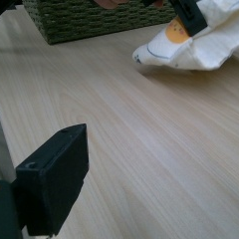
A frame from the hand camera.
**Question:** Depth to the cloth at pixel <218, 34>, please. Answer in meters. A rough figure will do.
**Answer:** roughly 0.24 m

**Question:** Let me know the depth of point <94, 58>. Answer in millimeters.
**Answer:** roughly 344 mm

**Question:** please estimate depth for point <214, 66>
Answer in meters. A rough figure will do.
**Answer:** roughly 0.24 m

